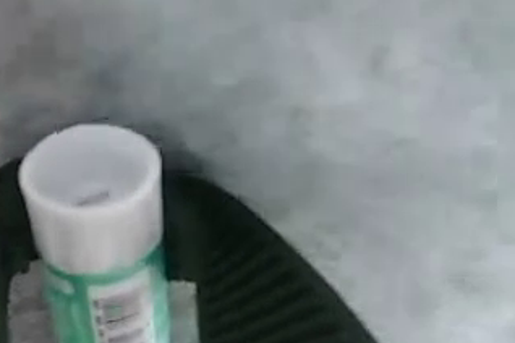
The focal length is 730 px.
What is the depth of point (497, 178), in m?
0.12
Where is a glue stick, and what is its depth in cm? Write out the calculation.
Position in the image: (89, 180)
Edges: (51, 308), (167, 301)
Apparent span = √((167 − 51)² + (308 − 301)²) = 116 px
Actual span ≈ 1.9 cm
Depth = focal length × actual span ÷ apparent span = 730 × 1.9 ÷ 116 = 12.0 cm
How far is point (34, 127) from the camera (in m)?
0.12
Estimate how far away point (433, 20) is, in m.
0.11
